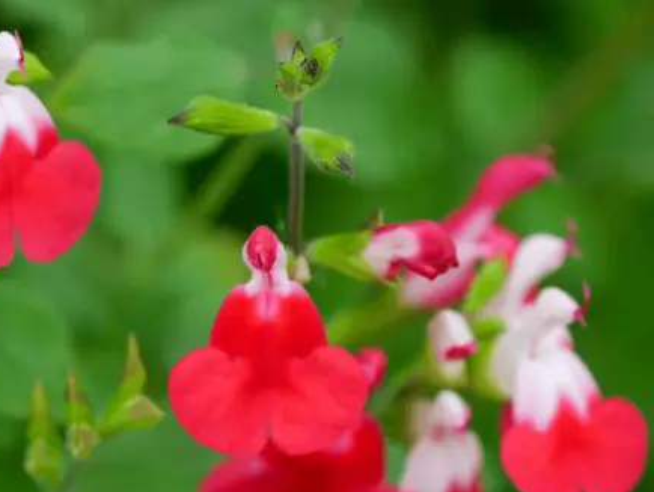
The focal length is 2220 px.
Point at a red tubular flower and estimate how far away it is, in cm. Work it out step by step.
Position in the image: (5, 175)
Opposite edges: (2, 266), (8, 33)
Apparent span = √((8 - 2)² + (266 - 33)²) = 233 px
True span ≈ 2.6 cm
Distance = focal length × true span / apparent span = 2220 × 2.6 / 233 = 24.8 cm
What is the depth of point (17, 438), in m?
0.314
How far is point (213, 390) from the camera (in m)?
0.244
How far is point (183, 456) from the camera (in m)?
0.315
